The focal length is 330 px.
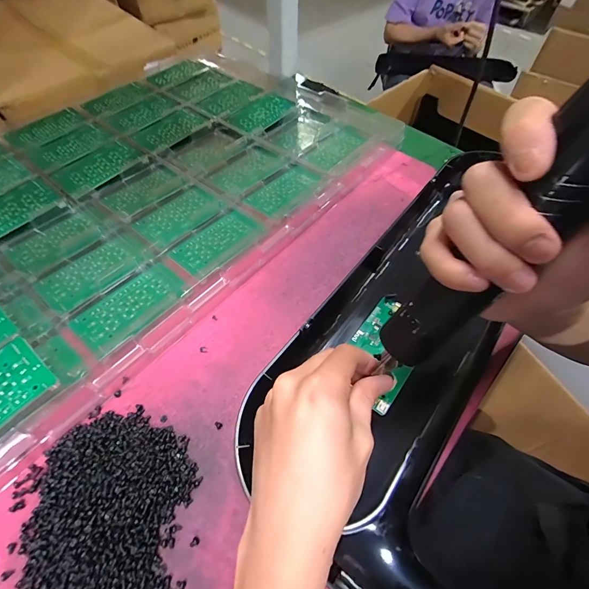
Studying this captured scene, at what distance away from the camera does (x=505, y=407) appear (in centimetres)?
62.2

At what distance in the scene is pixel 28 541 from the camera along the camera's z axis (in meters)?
0.230

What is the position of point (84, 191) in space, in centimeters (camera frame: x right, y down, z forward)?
(-26.2, -12.9, 41.1)

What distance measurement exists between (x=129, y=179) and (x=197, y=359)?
0.281m

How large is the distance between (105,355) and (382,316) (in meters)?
0.264

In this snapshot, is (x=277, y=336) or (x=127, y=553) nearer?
(x=127, y=553)

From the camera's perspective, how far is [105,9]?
3.625 ft

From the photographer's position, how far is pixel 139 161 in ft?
1.455

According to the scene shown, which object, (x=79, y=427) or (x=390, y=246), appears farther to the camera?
(x=390, y=246)

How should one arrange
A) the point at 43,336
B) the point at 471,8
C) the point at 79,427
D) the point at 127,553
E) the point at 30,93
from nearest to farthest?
1. the point at 127,553
2. the point at 79,427
3. the point at 43,336
4. the point at 30,93
5. the point at 471,8

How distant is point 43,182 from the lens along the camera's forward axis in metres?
0.417

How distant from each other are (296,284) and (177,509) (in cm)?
22.5

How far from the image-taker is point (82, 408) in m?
0.281

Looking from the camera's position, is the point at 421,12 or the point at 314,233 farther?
the point at 421,12

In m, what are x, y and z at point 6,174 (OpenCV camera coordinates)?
(-0.368, -0.153, 0.422)

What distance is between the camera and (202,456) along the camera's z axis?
0.871 ft

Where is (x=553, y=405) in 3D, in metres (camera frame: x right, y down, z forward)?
(0.454, 0.195, 0.578)

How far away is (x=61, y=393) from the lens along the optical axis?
10.81 inches

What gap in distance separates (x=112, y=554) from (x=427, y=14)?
177.4 centimetres

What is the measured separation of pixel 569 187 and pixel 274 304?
0.835 ft

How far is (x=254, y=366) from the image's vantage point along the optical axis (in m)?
0.308

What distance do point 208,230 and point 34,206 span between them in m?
0.206

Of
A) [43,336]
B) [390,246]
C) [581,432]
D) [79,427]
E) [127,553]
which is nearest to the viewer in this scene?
[127,553]
